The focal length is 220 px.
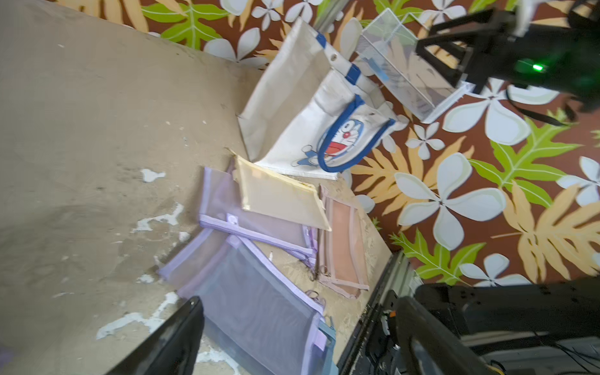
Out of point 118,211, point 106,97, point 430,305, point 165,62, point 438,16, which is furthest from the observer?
point 438,16

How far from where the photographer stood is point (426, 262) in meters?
0.69

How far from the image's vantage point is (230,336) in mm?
254

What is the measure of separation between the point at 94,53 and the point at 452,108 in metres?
0.78

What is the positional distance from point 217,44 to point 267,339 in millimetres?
659

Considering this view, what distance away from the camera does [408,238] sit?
704 millimetres

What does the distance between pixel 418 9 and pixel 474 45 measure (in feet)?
1.52

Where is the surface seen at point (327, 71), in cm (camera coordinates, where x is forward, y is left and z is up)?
(33.9, -4.3, 17.0)

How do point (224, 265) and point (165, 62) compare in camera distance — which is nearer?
point (224, 265)

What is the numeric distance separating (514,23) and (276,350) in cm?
46.4

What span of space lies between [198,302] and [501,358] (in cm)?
89.5

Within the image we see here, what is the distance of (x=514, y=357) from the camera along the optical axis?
0.59 metres

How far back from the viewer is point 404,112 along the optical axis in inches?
25.50

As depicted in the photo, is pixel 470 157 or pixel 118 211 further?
pixel 470 157

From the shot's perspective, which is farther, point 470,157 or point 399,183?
point 399,183

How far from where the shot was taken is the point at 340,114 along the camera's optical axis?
0.40m

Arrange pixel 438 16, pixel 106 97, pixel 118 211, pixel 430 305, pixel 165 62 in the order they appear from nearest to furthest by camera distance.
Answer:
pixel 118 211
pixel 106 97
pixel 430 305
pixel 165 62
pixel 438 16

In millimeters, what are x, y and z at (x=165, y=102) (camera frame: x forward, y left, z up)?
(396, 245, 145)

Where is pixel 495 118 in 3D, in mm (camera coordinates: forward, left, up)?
(532, -484, 160)

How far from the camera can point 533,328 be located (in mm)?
330

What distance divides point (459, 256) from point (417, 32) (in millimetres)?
609

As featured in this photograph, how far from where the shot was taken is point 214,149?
0.41 m

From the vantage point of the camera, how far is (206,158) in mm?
389
